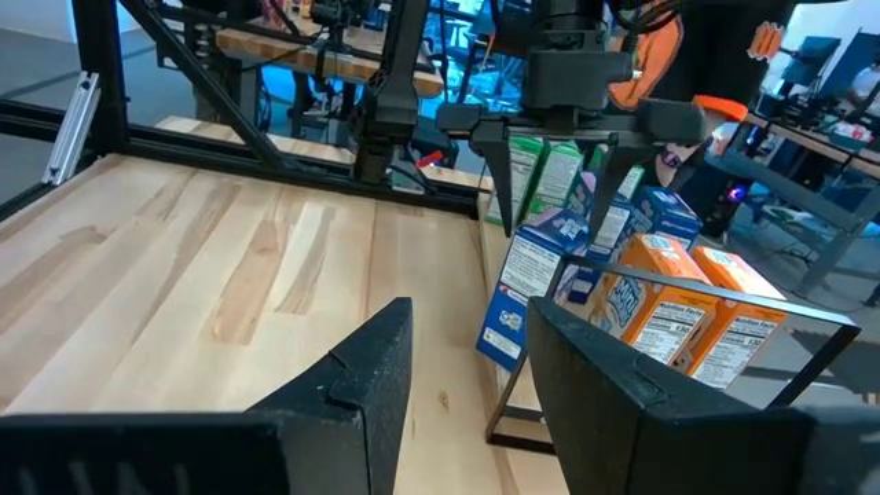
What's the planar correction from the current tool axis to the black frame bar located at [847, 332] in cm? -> right: 25.6 centimetres, down: 10.0 centimetres
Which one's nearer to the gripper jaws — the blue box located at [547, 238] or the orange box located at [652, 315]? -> the blue box
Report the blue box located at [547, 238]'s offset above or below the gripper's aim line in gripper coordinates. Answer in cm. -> down: 5.3 centimetres
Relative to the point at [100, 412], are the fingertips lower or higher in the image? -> higher
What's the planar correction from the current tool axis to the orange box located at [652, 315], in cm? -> right: 14.5 centimetres, down: 10.7 centimetres
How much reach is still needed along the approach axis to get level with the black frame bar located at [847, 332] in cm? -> 15.7 centimetres
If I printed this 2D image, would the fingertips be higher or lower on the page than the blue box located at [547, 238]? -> lower
